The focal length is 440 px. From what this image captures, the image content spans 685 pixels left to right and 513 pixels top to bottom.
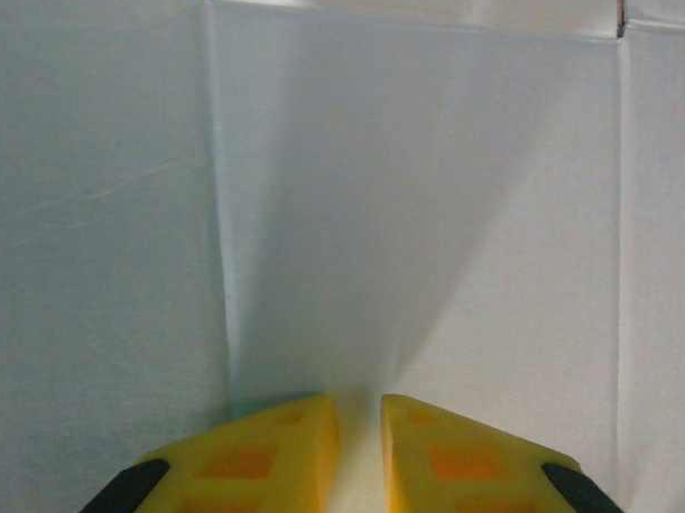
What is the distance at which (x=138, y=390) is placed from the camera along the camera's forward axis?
8.1cm

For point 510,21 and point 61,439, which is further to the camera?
point 510,21

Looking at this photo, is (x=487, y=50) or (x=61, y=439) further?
(x=487, y=50)

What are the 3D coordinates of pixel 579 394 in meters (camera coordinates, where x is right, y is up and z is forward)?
(0.063, -0.037, 0.114)

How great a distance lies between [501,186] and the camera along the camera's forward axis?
101mm

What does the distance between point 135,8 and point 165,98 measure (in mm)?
16

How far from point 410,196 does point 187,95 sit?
0.048m

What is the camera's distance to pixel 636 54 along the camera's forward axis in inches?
4.36

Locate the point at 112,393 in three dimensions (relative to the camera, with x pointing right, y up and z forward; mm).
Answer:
(-42, -25, 79)

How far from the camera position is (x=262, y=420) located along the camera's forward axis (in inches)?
3.03

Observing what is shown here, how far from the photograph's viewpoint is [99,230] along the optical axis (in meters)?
0.077

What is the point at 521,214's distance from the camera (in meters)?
0.104

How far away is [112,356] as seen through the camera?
0.079 meters

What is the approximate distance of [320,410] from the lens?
82 millimetres

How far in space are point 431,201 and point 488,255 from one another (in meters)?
0.020

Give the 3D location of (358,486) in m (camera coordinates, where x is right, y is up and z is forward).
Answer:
(0.004, -0.051, 0.097)

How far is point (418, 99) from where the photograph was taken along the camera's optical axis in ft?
0.304

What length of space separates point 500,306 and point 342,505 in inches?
2.29

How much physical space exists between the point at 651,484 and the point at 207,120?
0.506 ft

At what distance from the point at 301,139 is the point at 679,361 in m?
0.126

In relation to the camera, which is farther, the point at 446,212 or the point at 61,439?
the point at 446,212
